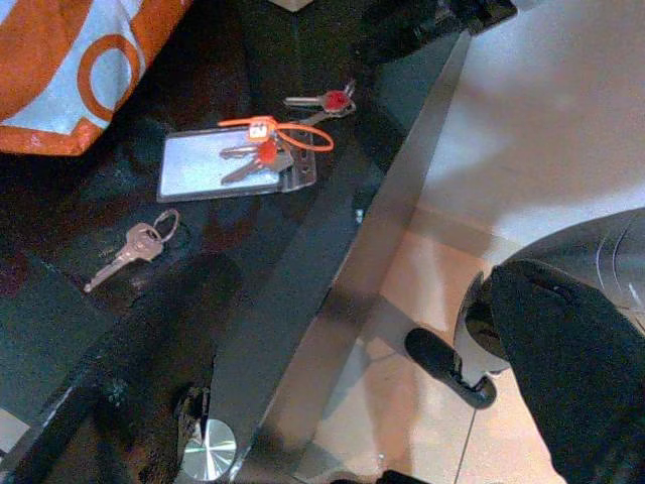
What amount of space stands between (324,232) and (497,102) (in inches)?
16.51

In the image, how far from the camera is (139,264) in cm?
26.1

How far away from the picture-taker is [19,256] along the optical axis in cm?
26.8

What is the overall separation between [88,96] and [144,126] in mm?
43

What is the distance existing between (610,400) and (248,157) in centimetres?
26.2

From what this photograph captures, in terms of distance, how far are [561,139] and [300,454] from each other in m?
0.605

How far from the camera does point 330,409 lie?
73.4 centimetres

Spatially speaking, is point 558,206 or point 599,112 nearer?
point 599,112

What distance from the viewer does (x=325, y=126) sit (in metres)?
0.304

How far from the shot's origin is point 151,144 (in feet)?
1.000

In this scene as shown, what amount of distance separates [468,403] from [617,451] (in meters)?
0.749

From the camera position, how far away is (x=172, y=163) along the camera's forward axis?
293mm

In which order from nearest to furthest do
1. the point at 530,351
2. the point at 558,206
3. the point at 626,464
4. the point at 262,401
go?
the point at 626,464
the point at 530,351
the point at 262,401
the point at 558,206

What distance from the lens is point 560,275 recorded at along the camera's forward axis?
3.34 inches

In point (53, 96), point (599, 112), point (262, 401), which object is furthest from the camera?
point (599, 112)

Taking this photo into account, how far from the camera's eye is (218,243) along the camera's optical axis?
26.7 cm

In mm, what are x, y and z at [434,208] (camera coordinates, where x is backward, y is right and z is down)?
(-848, 224, -71)

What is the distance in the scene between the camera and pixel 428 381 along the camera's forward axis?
0.753m

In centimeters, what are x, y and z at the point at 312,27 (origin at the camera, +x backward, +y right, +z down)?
(-35.7, -1.2, -18.9)

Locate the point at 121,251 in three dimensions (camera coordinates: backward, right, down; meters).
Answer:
(-0.262, -0.132, 0.006)

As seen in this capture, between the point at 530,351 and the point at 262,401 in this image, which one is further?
the point at 262,401

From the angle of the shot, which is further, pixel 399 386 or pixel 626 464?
pixel 399 386

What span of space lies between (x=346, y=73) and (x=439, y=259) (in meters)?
0.590
